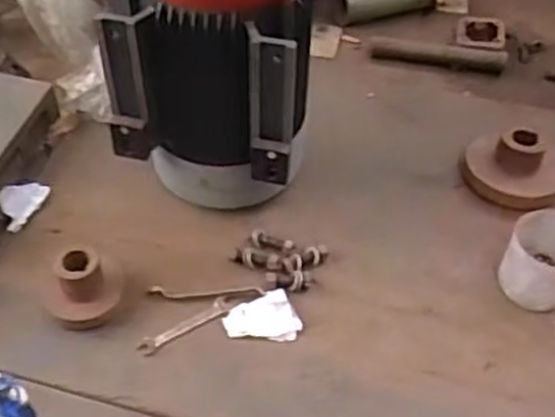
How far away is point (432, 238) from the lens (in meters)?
1.209

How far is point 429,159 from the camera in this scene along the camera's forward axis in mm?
1331

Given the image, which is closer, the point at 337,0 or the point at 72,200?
the point at 72,200

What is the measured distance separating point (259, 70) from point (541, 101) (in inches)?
29.24

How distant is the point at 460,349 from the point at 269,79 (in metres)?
0.472

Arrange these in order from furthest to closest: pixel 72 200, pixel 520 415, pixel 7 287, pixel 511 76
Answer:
1. pixel 511 76
2. pixel 72 200
3. pixel 7 287
4. pixel 520 415

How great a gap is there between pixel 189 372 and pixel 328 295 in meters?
0.238

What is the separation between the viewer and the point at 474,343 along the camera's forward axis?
1.077 m

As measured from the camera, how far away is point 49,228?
46.99 inches

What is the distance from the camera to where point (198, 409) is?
0.997m

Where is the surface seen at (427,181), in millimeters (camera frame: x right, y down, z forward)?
(263, -47, 1297)

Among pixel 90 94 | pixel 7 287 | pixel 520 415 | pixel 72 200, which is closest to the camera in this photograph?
pixel 520 415

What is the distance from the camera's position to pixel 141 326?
107.5 cm

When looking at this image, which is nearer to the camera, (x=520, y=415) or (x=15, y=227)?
(x=520, y=415)

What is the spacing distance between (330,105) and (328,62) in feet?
0.506

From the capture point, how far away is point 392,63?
1532mm

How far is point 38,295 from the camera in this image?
109.9cm

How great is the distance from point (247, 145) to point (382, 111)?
45.7cm

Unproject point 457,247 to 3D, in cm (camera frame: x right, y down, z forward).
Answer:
(29.0, 6.3, 119.6)

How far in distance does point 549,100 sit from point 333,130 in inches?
17.74

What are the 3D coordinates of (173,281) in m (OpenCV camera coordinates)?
(-0.159, 0.112, 1.132)

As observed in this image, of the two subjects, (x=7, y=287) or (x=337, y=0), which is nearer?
(x=7, y=287)

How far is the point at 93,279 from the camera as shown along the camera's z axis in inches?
41.70
